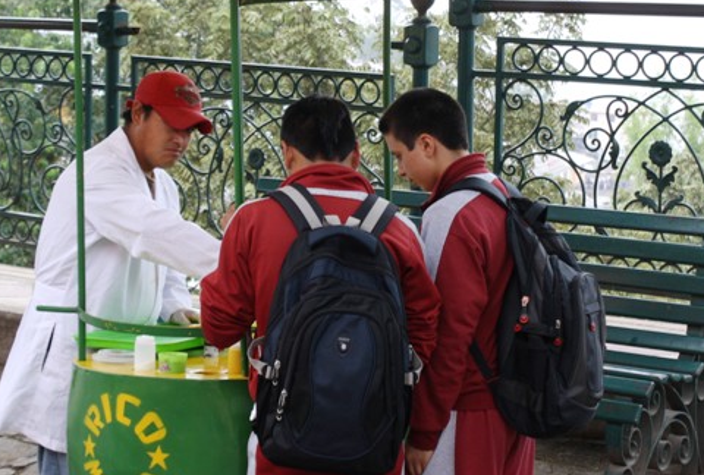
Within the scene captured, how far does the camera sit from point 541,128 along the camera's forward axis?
6882mm

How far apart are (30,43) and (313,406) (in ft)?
54.8

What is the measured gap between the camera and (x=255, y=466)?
3536 millimetres

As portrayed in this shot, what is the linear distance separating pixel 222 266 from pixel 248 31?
1094cm

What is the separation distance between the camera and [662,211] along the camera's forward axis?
21.5ft

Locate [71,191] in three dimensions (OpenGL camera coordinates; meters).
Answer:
(-0.85, 0.14, -4.19)

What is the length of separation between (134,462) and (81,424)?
0.22 metres

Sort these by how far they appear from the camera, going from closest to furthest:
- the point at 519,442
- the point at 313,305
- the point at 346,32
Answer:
the point at 313,305
the point at 519,442
the point at 346,32

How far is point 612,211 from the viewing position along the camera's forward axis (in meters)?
5.95

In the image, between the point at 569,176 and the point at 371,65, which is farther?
the point at 371,65

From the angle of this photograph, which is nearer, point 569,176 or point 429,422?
point 429,422

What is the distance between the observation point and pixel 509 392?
3.69 m

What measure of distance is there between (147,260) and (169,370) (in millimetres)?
382

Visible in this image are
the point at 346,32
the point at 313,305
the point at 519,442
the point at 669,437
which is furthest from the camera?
the point at 346,32

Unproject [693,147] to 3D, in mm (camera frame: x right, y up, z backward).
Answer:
(1630, 432, -6671)

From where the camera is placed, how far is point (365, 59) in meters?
14.8

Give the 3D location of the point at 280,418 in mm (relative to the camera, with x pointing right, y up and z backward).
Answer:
(-169, -430, -3315)

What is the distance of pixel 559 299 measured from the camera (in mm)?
3663

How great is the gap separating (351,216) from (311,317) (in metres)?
0.32

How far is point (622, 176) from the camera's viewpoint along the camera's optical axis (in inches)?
268

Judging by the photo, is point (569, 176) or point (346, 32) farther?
point (346, 32)

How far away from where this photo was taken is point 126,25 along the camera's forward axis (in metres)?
7.58

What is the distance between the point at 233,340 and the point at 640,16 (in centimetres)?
332
